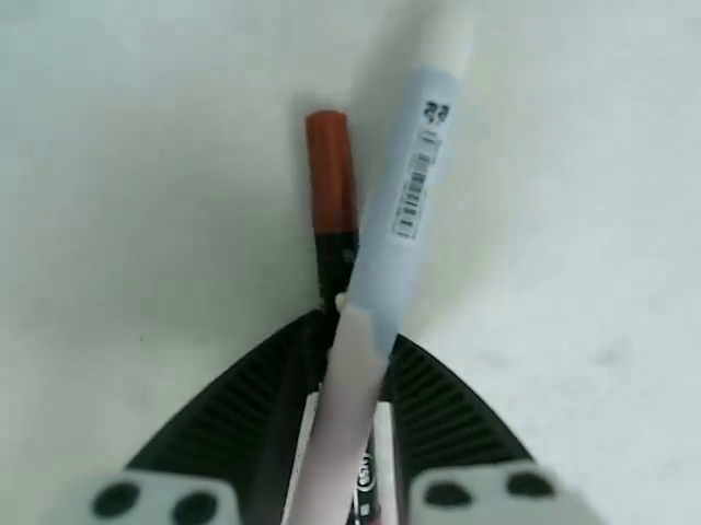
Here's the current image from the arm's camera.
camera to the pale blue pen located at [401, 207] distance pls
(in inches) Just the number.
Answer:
4.2
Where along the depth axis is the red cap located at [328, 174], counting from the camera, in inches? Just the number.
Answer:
4.5
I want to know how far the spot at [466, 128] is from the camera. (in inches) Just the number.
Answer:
4.6
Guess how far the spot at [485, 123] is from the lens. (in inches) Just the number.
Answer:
4.5
